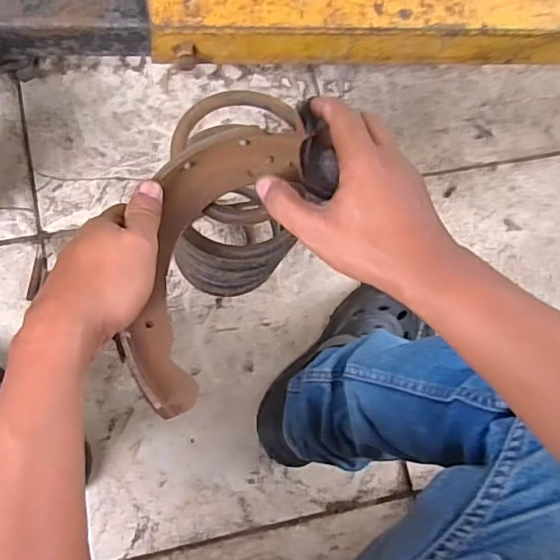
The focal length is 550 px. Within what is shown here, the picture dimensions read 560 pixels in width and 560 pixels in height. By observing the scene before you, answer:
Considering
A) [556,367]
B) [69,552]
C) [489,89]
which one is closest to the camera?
[69,552]

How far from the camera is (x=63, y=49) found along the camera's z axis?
0.58 m

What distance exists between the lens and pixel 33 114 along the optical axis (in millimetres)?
686

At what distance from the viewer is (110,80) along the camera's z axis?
0.72 m

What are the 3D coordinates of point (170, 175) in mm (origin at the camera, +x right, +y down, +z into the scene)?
(-79, -75, 383)

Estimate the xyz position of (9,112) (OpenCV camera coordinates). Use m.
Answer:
(-0.356, -0.221, 0.678)

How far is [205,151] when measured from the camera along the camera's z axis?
0.40m

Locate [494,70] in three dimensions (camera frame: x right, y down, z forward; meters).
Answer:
(0.308, -0.309, 0.850)

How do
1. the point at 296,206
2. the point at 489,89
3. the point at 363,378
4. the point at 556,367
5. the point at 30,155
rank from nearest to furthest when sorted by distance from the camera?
1. the point at 556,367
2. the point at 296,206
3. the point at 363,378
4. the point at 30,155
5. the point at 489,89

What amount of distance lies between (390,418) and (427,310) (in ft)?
0.73

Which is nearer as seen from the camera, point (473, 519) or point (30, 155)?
point (473, 519)

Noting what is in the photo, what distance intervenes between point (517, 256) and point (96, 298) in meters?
0.65

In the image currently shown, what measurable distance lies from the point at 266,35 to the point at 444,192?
1.099 feet

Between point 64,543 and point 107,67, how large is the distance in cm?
63.2

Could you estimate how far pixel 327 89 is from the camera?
0.78 metres

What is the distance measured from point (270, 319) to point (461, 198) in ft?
1.03

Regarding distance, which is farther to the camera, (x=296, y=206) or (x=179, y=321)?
(x=179, y=321)

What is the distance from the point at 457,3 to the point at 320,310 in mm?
393

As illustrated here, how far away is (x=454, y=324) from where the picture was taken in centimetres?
32.3

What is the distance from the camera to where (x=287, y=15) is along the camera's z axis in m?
0.60

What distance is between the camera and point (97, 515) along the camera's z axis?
648 mm

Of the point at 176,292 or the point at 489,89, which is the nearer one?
the point at 176,292

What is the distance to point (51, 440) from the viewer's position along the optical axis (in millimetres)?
267
